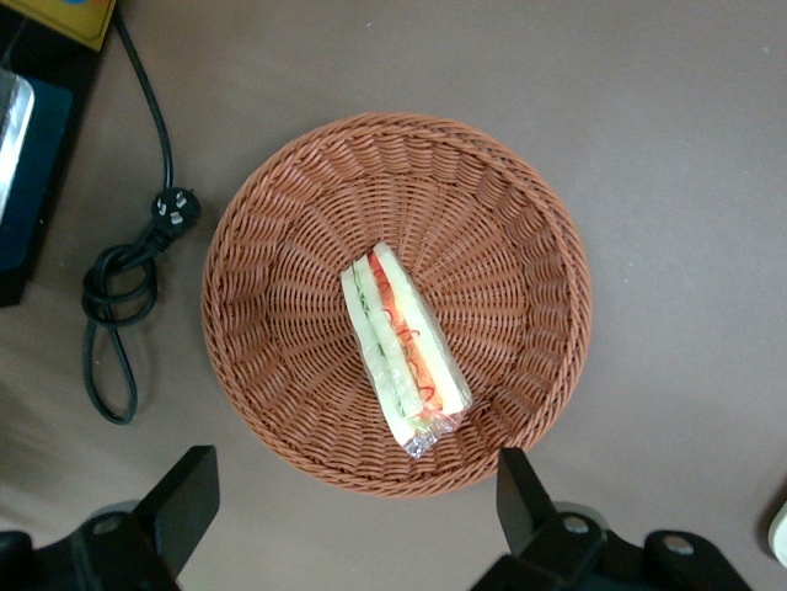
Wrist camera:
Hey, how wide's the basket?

11.3 inches

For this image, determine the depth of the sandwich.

12.5 inches

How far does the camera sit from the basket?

15.9 inches

